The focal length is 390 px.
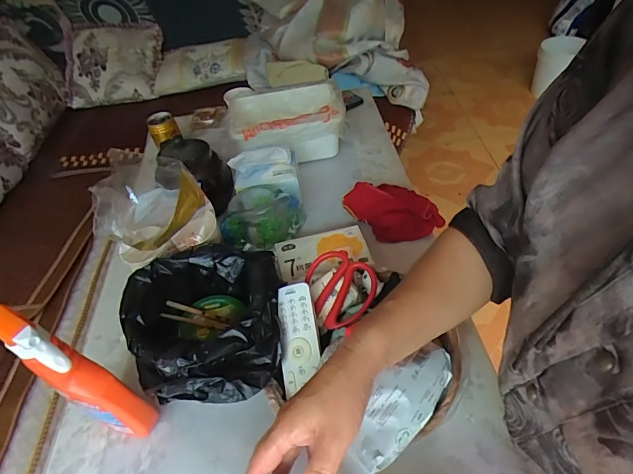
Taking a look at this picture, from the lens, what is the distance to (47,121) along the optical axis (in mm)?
1557

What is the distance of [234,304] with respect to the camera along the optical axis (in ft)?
1.912

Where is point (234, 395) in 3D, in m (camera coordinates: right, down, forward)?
(-0.095, 0.185, 0.457)

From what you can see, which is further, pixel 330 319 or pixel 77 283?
pixel 77 283

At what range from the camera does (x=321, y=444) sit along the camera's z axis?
290 mm

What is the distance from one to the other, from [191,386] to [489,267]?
0.339 metres

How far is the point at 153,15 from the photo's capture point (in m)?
1.708

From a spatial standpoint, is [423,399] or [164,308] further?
[164,308]

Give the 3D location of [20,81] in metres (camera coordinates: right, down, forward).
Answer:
(-1.096, -0.577, 1.472)

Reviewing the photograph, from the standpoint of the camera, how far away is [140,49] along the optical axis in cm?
164.6

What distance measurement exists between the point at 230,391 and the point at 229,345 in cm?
5.6

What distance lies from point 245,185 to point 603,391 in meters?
0.607

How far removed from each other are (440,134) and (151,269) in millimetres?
2074

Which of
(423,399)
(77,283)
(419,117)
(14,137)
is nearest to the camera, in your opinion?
(423,399)

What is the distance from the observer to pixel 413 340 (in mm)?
353

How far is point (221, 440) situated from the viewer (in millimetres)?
504

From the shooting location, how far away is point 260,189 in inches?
28.25

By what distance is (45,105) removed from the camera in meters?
1.556

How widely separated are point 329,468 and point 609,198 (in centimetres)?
25.5

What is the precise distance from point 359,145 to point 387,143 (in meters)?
0.085

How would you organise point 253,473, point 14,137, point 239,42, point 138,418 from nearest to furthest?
point 253,473 → point 138,418 → point 14,137 → point 239,42

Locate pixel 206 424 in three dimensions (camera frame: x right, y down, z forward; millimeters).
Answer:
(-144, 247, 517)

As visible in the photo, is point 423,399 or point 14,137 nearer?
point 423,399
